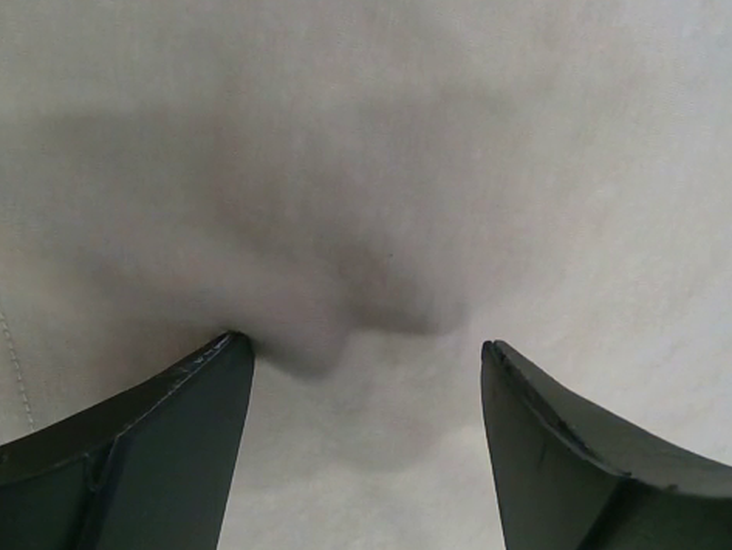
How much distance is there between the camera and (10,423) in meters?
0.145

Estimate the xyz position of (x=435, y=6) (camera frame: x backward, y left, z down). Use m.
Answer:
(-0.134, -0.015, -0.059)

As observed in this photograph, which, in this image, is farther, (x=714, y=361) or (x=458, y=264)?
(x=714, y=361)

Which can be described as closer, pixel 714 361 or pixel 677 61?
pixel 677 61

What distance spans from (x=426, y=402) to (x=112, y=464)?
0.377 feet

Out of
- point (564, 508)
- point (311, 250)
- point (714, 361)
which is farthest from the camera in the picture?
point (714, 361)

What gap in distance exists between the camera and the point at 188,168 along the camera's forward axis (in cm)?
13.3

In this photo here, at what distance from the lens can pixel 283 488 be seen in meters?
0.178

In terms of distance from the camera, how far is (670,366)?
0.208m

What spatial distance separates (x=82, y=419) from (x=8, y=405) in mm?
66

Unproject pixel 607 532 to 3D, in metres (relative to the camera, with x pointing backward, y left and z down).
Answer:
(-0.063, -0.026, 0.027)

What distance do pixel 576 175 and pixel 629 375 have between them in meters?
0.080

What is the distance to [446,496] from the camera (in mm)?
200

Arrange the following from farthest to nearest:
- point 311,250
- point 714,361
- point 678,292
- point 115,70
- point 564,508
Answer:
1. point 714,361
2. point 678,292
3. point 311,250
4. point 115,70
5. point 564,508

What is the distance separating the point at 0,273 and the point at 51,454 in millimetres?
70

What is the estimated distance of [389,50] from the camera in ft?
0.443

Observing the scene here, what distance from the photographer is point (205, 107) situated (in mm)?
129

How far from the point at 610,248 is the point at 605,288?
14 millimetres

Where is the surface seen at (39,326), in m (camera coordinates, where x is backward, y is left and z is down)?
(-0.138, 0.073, 0.011)

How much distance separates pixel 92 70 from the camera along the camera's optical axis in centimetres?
12.0

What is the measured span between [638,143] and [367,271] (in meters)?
0.083

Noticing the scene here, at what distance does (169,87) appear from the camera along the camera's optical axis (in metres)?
0.125

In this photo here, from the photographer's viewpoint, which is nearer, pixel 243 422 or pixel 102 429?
pixel 102 429
